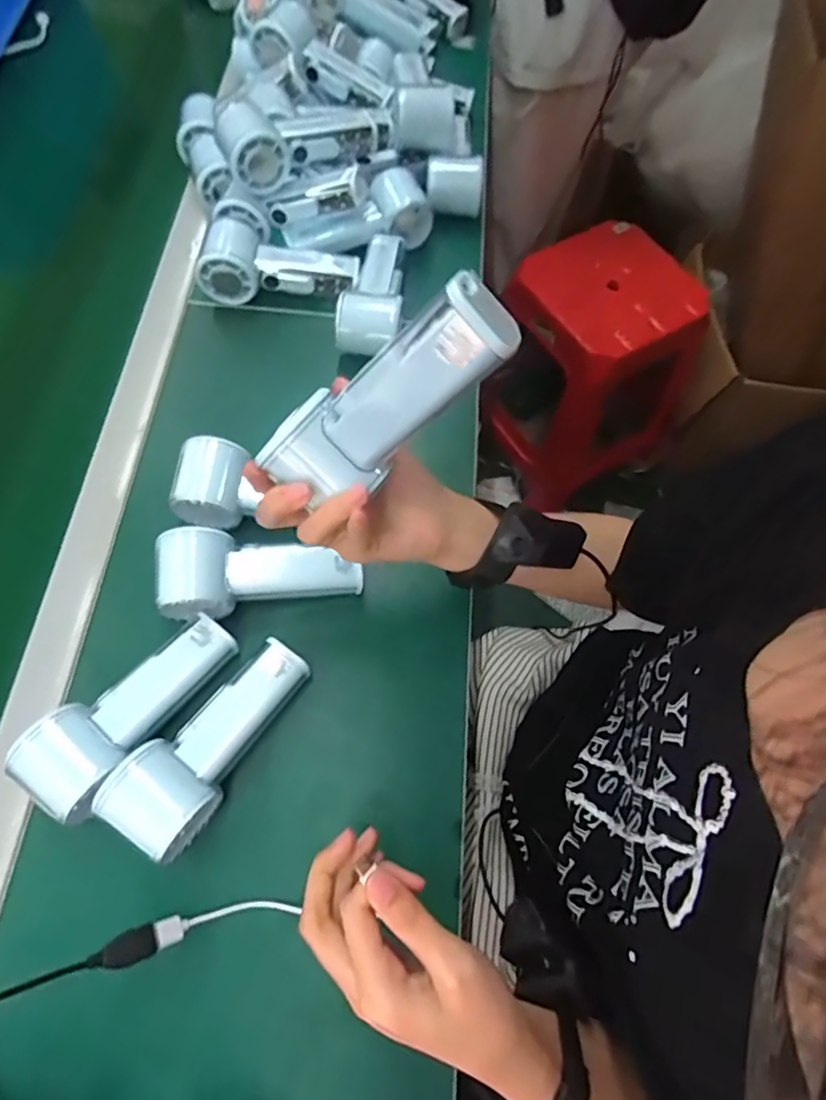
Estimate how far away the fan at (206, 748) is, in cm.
39.7
